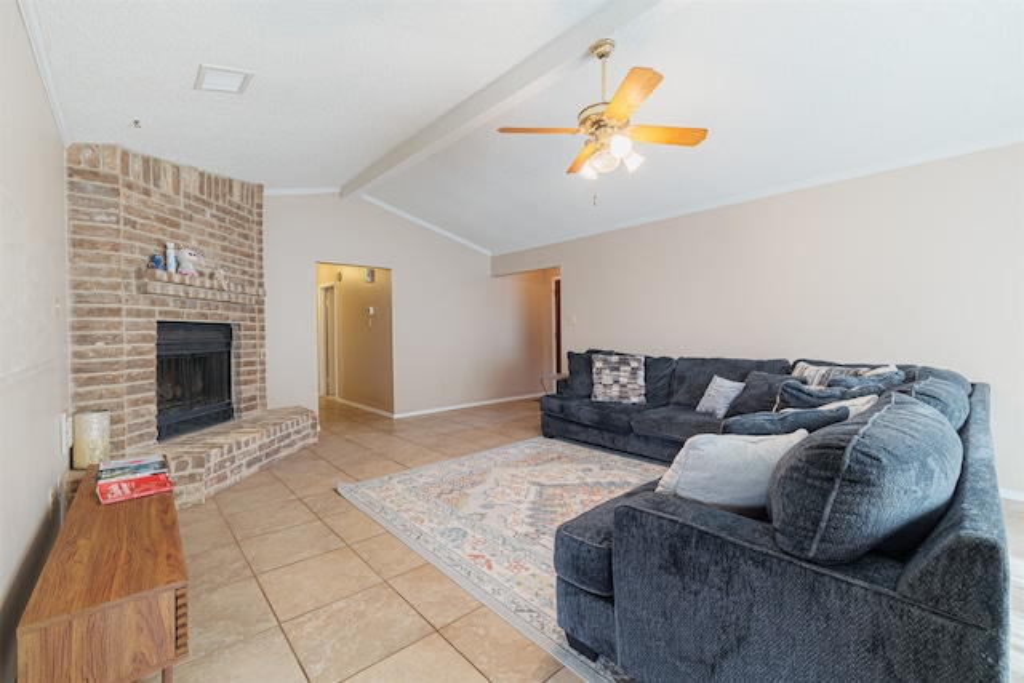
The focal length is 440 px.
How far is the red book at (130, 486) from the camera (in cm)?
203.9
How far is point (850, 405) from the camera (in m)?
1.711
